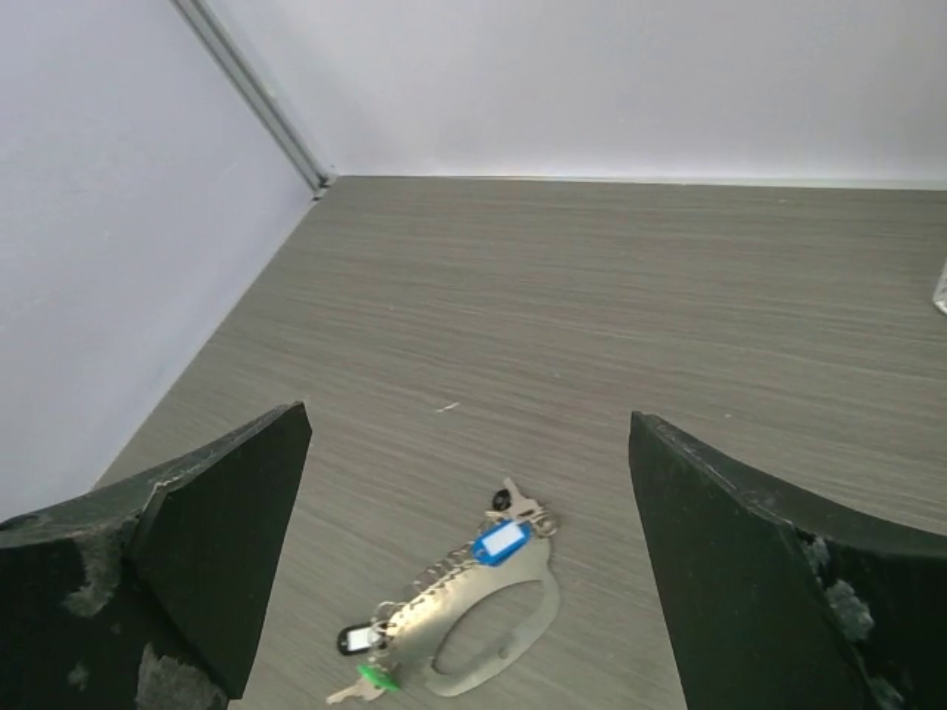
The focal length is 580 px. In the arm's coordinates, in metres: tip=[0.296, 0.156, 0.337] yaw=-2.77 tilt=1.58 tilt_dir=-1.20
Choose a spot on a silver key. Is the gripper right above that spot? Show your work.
Silver key: pixel (352, 688)
Going straight down, the gripper lands at: (659, 676)
Gap right in the picture ≈ -0.233 m
Gap up in the picture ≈ 0.008 m (measured in the arm's xy plane; from this camera angle, the point appears below the landing spot)
Picture right, in the arm's axes = (cos(yaw), sin(yaw)) = (cos(-2.77), sin(-2.77)) = (-0.932, -0.363)
Picture up, in the arm's axes = (-sin(yaw), cos(yaw)) = (0.363, -0.932)
Move = gap right × picture right + gap up × picture up = -0.233 × (-0.932, -0.363) + 0.008 × (0.363, -0.932) = (0.220, 0.077) m
New position = tip + move = (0.296, 0.156) + (0.220, 0.077) = (0.516, 0.233) m
Distance to move = √(0.220² + 0.077²) = 0.233 m
Lined up (within 0.02 m)? 0.233 ≥ 0.02, so no
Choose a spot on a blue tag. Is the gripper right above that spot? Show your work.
Blue tag: pixel (505, 539)
Going straight down, the gripper lands at: (659, 676)
Gap right in the picture ≈ -0.097 m
Gap up in the picture ≈ 0.102 m
Picture right, in the arm's axes = (cos(yaw), sin(yaw)) = (cos(-2.77), sin(-2.77)) = (-0.932, -0.363)
Picture up, in the arm's axes = (-sin(yaw), cos(yaw)) = (0.363, -0.932)
Move = gap right × picture right + gap up × picture up = -0.097 × (-0.932, -0.363) + 0.102 × (0.363, -0.932) = (0.127, -0.060) m
New position = tip + move = (0.296, 0.156) + (0.127, -0.060) = (0.423, 0.096) m
Distance to move = √(0.127² + (-0.060)²) = 0.140 m
Lined up (within 0.02 m)? 0.140 ≥ 0.02, so no
